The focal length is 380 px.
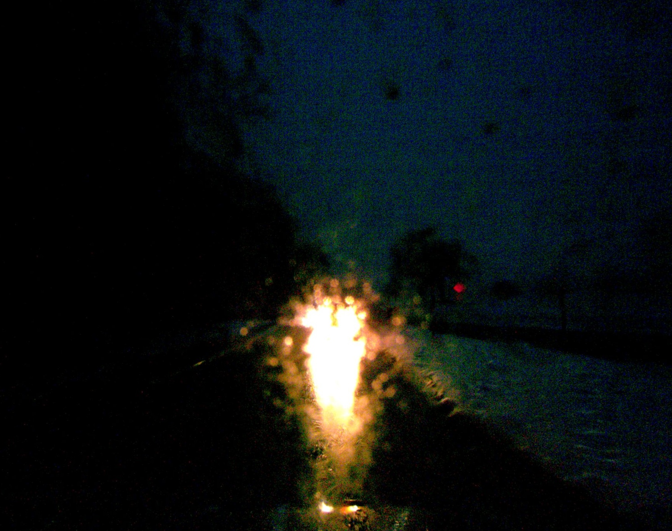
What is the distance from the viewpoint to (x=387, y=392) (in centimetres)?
709

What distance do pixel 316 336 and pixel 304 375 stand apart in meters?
10.3

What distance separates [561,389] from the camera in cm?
629

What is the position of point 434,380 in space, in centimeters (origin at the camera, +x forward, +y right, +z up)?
(739, 189, -223)

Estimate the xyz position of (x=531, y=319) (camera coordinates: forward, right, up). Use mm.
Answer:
(25243, 12043, -3456)

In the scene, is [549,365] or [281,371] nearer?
[549,365]

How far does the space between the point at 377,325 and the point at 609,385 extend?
1978 centimetres

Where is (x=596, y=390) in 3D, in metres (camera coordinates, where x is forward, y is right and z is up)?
(6.15, 3.93, -1.93)

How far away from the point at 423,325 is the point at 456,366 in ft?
57.7

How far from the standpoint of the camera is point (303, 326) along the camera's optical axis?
2715 centimetres

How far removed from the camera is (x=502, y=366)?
8510 millimetres

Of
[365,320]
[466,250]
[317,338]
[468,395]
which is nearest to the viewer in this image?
[468,395]

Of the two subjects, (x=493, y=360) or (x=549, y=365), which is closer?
(x=549, y=365)

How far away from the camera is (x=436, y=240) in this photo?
50900 mm

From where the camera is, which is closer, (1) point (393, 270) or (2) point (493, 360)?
(2) point (493, 360)

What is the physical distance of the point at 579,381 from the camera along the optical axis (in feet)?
22.0

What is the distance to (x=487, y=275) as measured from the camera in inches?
1079

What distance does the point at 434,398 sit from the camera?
6380 mm

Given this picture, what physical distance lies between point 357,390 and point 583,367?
4694 millimetres

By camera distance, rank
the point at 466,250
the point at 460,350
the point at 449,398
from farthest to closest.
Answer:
the point at 466,250 → the point at 460,350 → the point at 449,398

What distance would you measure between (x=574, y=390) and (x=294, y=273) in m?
47.8

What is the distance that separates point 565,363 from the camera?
8946 mm

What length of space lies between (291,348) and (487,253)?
17.7m
